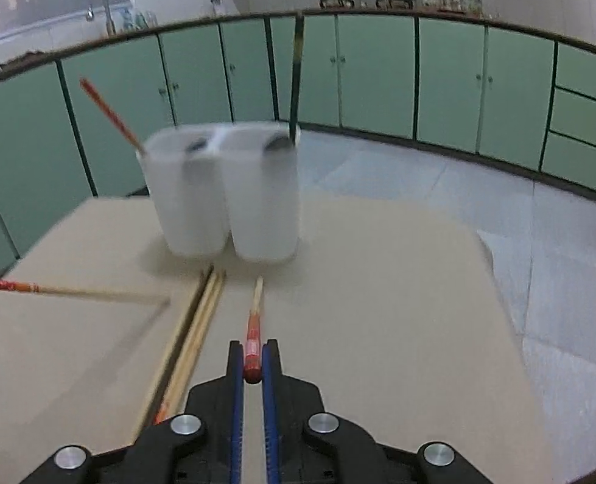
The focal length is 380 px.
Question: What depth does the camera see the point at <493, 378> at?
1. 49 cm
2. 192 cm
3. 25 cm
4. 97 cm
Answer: 3.

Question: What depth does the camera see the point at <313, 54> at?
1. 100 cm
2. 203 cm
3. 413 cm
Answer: 2.

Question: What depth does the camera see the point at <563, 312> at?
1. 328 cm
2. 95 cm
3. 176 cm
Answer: 2.

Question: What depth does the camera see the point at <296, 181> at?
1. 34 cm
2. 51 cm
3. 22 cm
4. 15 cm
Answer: 1.

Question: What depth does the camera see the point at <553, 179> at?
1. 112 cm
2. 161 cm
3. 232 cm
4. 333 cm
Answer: 2.

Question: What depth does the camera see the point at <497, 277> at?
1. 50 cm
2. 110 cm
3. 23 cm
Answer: 2.

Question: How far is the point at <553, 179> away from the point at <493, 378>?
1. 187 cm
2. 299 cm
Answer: 1.

